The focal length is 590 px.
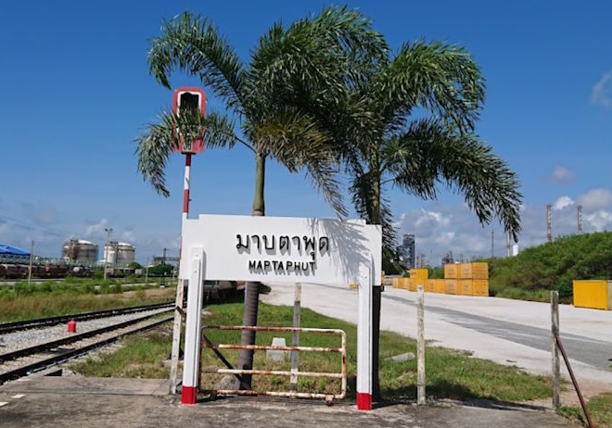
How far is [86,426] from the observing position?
693 cm

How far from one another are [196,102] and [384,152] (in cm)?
317

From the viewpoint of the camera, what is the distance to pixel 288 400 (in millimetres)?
8997

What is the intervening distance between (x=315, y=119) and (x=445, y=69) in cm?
213

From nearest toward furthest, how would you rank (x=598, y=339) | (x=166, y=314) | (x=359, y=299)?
(x=359, y=299), (x=598, y=339), (x=166, y=314)

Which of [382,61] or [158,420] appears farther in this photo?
[382,61]

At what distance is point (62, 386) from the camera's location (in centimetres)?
938

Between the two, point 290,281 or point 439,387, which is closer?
point 290,281

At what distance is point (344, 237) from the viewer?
8.90m

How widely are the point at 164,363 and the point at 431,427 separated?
282 inches

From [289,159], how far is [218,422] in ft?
12.2

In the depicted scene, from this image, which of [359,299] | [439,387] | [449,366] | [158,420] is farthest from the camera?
[449,366]

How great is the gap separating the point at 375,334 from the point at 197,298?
8.99ft

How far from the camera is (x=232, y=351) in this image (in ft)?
54.0

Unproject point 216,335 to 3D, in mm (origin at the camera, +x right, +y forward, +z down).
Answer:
(-3161, 20659, 4290)

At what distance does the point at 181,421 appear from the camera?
7.34 metres

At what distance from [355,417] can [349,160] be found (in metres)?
4.09

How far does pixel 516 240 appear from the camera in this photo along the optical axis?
9631 millimetres

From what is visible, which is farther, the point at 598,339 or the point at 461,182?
the point at 598,339

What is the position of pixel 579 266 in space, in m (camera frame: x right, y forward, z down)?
(29.84, 66.36, 5.71)

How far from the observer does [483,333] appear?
26.4 meters

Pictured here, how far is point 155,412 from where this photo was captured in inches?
307

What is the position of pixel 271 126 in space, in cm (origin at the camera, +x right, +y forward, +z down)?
(-51, 854, -128)
